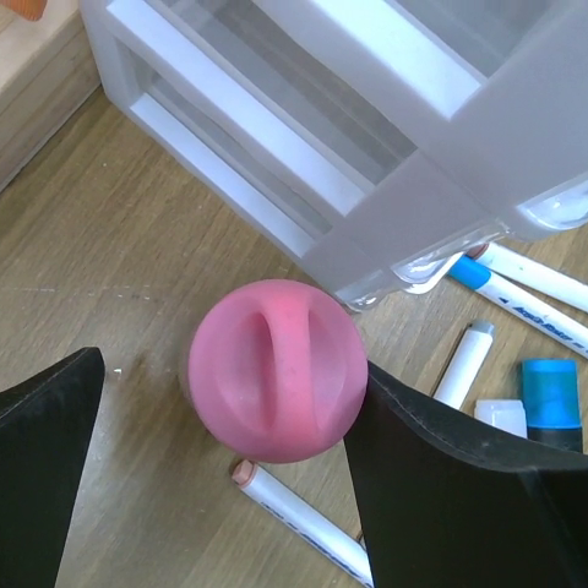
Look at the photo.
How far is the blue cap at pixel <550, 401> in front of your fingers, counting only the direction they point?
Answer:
2.7 centimetres
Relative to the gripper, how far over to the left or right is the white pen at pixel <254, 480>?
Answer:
right 1.4 centimetres
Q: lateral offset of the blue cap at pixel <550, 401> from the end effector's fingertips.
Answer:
right 15.6 centimetres
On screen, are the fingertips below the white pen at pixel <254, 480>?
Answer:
no
